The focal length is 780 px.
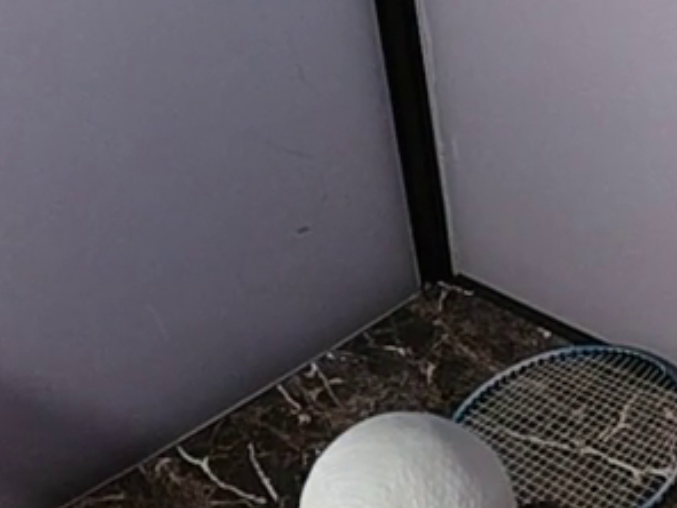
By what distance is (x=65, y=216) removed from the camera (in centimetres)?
64.4

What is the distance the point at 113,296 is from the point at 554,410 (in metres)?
0.408

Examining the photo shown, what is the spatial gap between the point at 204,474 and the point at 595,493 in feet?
1.108

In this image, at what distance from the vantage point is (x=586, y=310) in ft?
2.500

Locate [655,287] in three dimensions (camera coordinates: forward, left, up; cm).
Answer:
(67.3, -28.6, -3.5)

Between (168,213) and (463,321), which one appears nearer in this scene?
(168,213)

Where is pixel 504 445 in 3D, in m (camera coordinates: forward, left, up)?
(0.650, -0.139, -0.166)

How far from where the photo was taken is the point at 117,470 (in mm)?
764

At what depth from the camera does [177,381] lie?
773 millimetres

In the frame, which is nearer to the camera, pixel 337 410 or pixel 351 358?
pixel 337 410

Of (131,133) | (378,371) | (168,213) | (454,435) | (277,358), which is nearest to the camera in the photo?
(454,435)

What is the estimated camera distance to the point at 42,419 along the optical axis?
692mm

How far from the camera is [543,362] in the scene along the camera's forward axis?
2.389 ft

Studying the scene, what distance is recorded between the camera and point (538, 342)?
0.759 m

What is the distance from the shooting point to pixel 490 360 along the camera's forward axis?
2.460ft

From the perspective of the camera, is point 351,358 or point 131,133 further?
point 351,358

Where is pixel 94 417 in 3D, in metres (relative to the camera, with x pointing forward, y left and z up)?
(0.726, 0.235, -0.161)

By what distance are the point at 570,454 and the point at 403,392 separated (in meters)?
0.175

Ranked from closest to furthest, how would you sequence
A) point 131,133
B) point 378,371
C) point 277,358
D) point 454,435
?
point 454,435 → point 131,133 → point 378,371 → point 277,358

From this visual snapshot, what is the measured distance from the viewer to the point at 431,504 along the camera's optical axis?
0.087 meters

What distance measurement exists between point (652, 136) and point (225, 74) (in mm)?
379

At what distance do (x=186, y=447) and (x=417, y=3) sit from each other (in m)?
0.492

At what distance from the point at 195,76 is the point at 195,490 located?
0.366 metres
